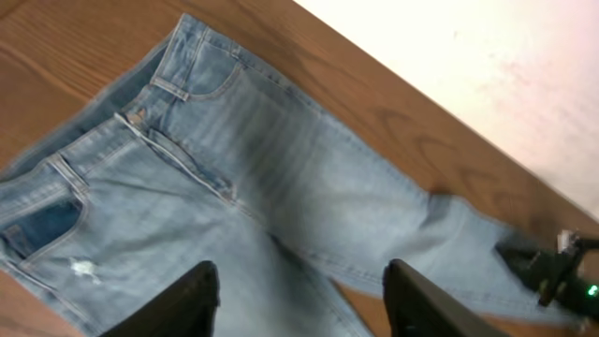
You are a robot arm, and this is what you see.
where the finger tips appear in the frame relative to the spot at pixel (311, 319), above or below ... above
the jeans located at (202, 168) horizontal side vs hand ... left
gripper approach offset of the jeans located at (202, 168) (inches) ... 12.2
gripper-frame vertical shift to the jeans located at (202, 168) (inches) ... 4.5 down
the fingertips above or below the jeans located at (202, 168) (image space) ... below
